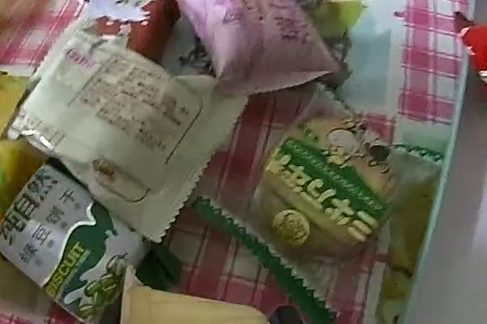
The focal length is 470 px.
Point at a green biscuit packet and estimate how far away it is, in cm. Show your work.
Location: (73, 244)
Edges: (51, 297), (113, 216)
Size in pixels = √((113 − 51)² + (297 − 216)²) = 102 px
Real size ≈ 3.7 cm
Depth = focal length × real size ÷ size in pixels = 470 × 3.7 ÷ 102 = 17.0 cm
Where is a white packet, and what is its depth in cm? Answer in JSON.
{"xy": [118, 109], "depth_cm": 16.4}
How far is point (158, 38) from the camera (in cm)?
21.0
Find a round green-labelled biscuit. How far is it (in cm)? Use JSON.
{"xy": [333, 184], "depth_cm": 16.0}
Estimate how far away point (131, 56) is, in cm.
17.4
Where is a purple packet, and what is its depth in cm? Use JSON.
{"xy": [247, 16], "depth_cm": 16.9}
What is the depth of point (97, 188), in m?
0.16
